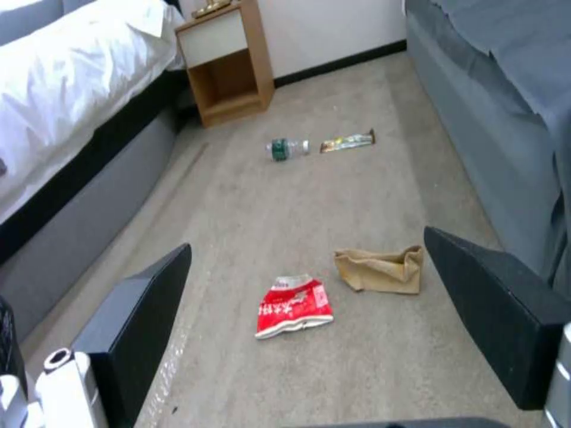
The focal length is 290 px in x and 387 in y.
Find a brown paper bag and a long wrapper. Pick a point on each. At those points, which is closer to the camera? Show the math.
Brown paper bag: at (380, 270), depth ≈ 61.0 cm
Long wrapper: at (348, 140), depth ≈ 112.7 cm
Comparison: 61.0 < 112.7
Closer: brown paper bag
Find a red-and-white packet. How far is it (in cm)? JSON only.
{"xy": [294, 304], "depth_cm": 64.1}
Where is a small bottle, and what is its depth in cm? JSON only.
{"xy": [286, 148], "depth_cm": 116.3}
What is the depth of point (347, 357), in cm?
54.6
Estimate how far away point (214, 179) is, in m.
1.241
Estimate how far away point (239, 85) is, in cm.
184.8
